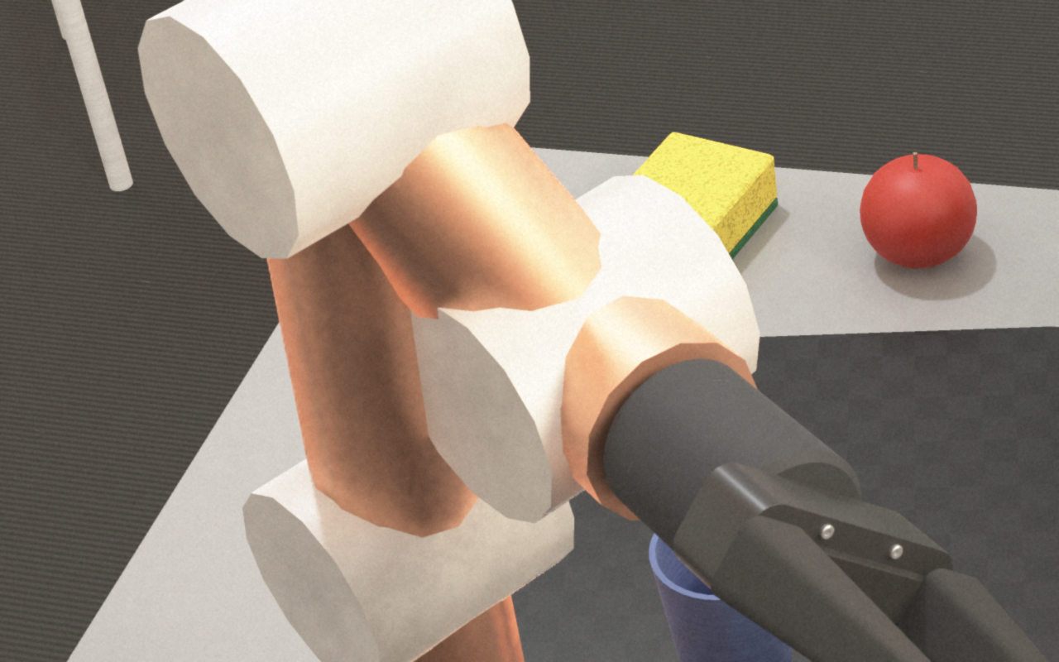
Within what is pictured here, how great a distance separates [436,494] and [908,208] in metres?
0.507

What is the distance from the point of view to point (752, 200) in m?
1.497

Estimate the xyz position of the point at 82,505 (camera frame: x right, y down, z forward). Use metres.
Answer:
(-0.460, 0.179, 2.608)

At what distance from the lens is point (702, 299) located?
933 mm

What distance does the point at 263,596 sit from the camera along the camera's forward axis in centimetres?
132.8

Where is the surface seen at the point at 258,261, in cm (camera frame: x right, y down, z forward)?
(-30.9, -8.0, 289.7)

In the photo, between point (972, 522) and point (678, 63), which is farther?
point (678, 63)

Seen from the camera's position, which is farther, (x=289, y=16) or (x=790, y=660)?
(x=790, y=660)

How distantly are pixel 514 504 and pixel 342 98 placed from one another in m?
0.183

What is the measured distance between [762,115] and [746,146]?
64 millimetres

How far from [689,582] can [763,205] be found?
371 millimetres

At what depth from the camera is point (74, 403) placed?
8.993 ft

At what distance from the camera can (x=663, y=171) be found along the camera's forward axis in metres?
1.509

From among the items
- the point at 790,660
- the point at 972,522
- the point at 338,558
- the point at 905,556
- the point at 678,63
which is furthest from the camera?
the point at 678,63

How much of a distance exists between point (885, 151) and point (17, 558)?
1073 millimetres

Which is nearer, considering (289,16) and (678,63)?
(289,16)

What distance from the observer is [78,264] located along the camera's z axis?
2.942 m

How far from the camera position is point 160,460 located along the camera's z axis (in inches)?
104.19

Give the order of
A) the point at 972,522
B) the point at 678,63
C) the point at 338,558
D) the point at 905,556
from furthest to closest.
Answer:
the point at 678,63, the point at 972,522, the point at 338,558, the point at 905,556

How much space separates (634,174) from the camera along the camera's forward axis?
151.2cm

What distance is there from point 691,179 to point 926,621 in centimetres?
68.8

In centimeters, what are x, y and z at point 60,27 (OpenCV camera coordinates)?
(-61.6, -39.8, 333.5)

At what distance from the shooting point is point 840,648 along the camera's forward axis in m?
0.759
